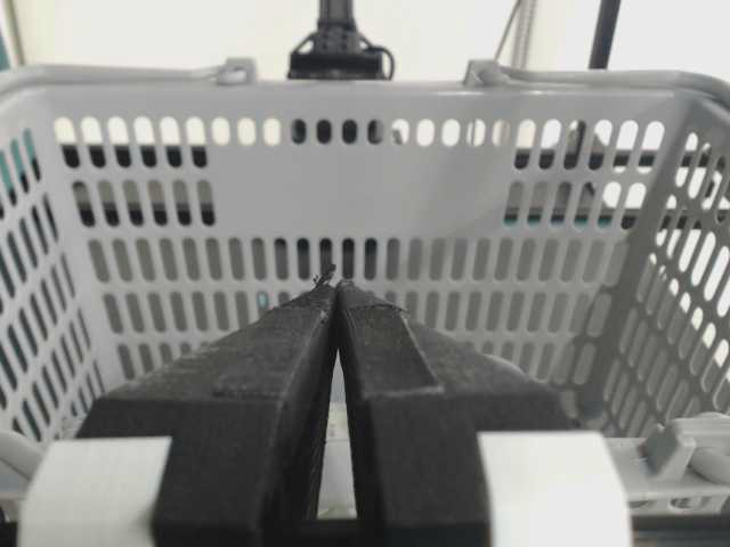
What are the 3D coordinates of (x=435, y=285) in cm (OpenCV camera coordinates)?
(5.9, 1.2, 51.6)

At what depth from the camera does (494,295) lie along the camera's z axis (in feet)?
1.741

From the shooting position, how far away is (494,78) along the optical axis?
0.413 meters

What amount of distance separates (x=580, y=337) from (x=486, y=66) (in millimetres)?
226

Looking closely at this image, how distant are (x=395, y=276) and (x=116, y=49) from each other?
72.4cm

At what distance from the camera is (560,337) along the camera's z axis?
21.14 inches

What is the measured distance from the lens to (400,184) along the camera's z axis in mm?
462

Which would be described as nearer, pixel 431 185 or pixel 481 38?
pixel 431 185

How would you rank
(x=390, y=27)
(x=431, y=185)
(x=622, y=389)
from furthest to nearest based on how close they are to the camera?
(x=390, y=27), (x=622, y=389), (x=431, y=185)

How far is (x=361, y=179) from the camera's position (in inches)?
18.03

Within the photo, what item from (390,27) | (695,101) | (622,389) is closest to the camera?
(695,101)

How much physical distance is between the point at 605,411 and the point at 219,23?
2.488ft

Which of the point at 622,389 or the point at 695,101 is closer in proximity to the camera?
the point at 695,101

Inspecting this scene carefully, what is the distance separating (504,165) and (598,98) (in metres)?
0.071

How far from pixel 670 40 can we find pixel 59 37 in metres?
0.876

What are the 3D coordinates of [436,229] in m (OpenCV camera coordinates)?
(0.057, -0.026, 0.485)

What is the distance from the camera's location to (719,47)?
1.042 meters

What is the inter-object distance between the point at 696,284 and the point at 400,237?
185mm

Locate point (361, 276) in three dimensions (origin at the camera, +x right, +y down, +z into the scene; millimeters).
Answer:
(7, 5, 504)

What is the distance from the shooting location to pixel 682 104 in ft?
1.354

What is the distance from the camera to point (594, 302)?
1.729 feet

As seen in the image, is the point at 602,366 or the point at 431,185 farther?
the point at 602,366

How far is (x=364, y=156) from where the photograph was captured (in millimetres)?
447
